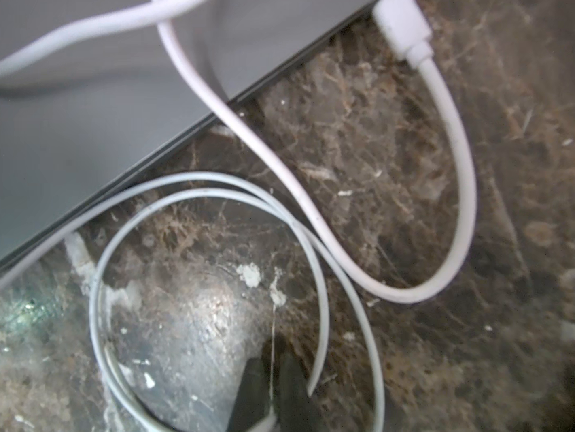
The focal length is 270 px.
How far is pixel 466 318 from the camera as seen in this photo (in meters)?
0.094

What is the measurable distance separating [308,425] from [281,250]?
0.049 m

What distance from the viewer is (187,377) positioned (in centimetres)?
10.3

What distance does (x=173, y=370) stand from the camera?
0.103m

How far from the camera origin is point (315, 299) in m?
0.098

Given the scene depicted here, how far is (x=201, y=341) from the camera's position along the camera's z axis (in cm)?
10.2

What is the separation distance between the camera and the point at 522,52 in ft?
0.302

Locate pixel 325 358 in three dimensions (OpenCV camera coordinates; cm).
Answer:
(1.4, 4.8, 9.8)

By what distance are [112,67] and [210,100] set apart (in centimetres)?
4.0

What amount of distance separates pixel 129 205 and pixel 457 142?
0.380ft

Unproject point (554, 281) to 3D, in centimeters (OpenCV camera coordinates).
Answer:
(8.5, 1.9, 9.2)

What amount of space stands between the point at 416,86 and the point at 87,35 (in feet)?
0.337

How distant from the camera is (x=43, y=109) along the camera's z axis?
9.2 cm

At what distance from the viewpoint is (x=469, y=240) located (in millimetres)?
84

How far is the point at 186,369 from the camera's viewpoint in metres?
0.103

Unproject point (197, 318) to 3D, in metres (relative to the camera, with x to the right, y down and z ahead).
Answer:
(-0.035, 0.037, 0.102)

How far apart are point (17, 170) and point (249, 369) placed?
0.106 metres

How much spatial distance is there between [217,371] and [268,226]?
0.055m
